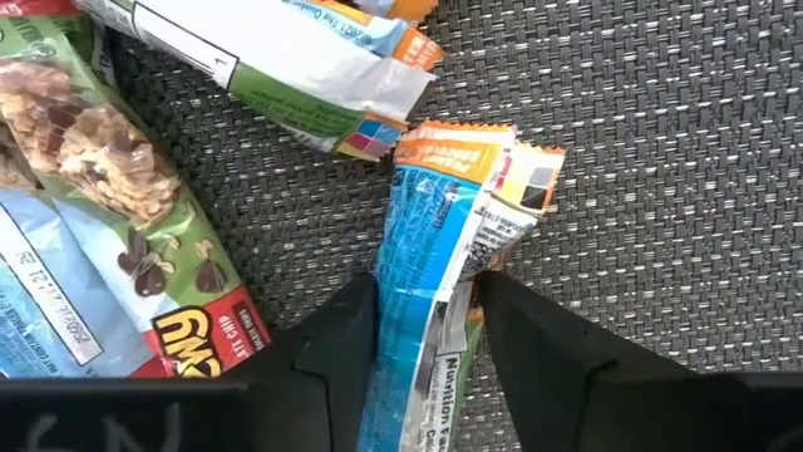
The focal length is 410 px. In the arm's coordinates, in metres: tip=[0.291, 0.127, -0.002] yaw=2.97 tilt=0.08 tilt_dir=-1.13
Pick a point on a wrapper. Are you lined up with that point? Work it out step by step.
Wrapper: pixel (129, 211)
Spot straight below the gripper: (438, 292)
Offset right in the image: about -0.070 m
Offset up in the image: about 0.025 m
Image right, in the arm's axes = (cos(yaw), sin(yaw)) = (cos(2.97), sin(2.97)) = (-0.985, 0.171)
Image up, in the arm's axes = (-sin(yaw), cos(yaw)) = (-0.171, -0.985)
Move = offset right * image right + offset up * image up = -0.070 * (-0.985, 0.171) + 0.025 * (-0.171, -0.985) = (0.065, -0.037) m
New position = tip + move = (0.291, 0.127) + (0.065, -0.037) = (0.356, 0.090) m
Distance to move = sqrt(0.065^2 + (-0.037)^2) = 0.075 m
Lined up (within 0.02 m)? 0.075 >= 0.02, so no
